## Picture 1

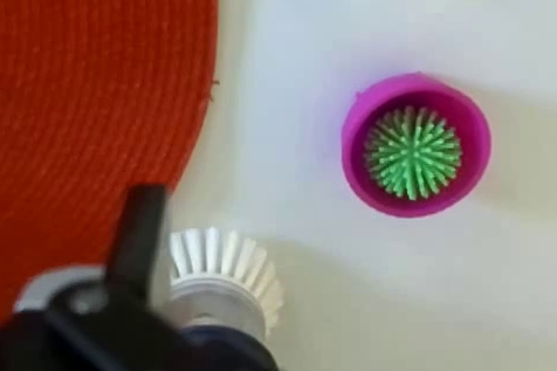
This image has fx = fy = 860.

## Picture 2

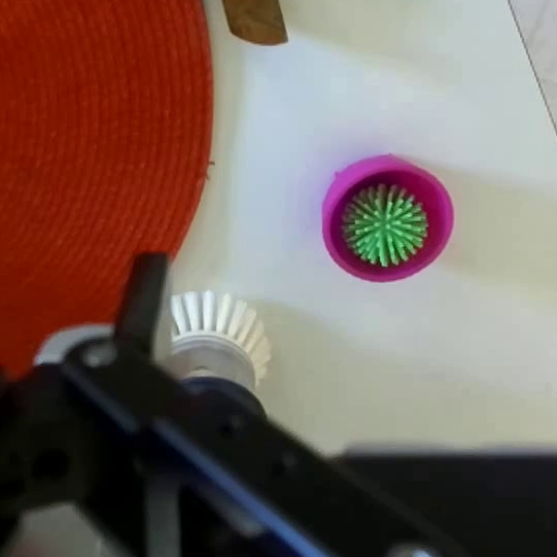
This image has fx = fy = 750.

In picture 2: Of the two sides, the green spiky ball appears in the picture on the right.
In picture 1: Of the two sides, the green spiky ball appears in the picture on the right.
